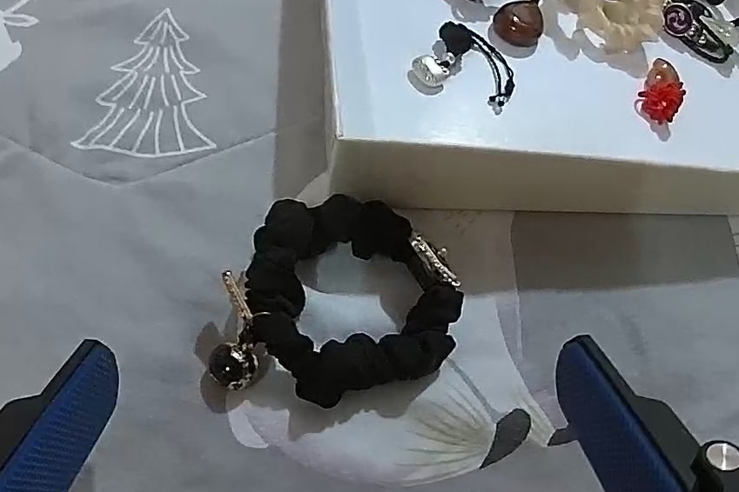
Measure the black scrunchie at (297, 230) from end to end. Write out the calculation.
Actual size ≈ 6.3 cm
Opposite edges: (273, 203), (406, 380)
Size in the image = √((406 - 273)² + (380 - 203)²) = 221 px
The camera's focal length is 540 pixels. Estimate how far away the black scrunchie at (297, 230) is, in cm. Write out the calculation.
Distance = focal length · actual size / size in the image = 540 · 6.3 / 221 = 15.4 cm
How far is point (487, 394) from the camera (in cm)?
14.6
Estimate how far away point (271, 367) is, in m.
0.145
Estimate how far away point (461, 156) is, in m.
0.156
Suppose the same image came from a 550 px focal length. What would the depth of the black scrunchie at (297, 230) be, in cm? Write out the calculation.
Distance = focal length · actual size / size in the image = 550 · 6.3 / 221 = 15.7 cm
